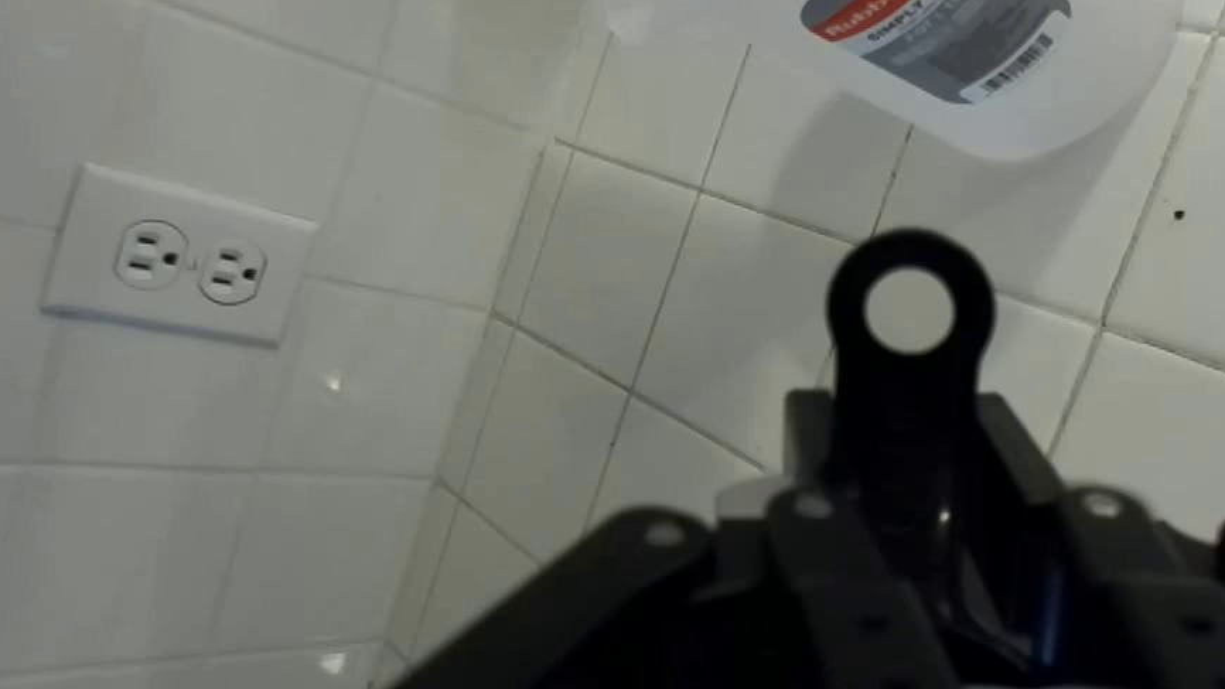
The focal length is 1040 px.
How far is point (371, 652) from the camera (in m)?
0.665
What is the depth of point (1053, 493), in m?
0.132
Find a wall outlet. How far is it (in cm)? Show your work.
Location: (180, 258)
Edge pixels: (162, 327), (197, 191)
Size in pixels = sqrt((197 - 162)^2 + (327 - 191)^2) = 140 px
Physical size: about 6.9 cm
Depth = focal length * physical size / size in pixels = 1040 * 6.9 / 140 = 51.3 cm
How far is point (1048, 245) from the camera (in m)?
0.405
